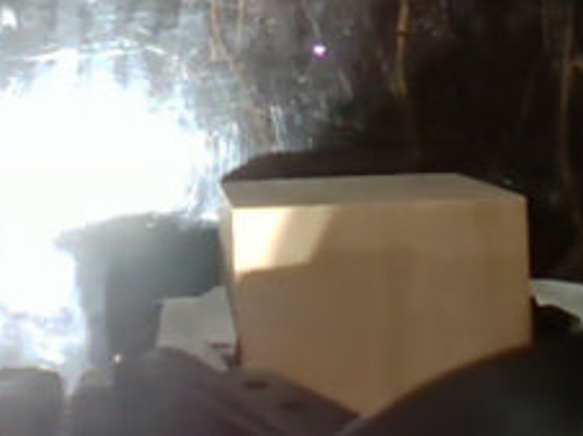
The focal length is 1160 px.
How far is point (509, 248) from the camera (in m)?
0.181
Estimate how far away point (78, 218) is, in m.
0.239
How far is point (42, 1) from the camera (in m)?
0.240
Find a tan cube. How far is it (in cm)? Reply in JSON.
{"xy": [380, 282], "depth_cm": 18.0}
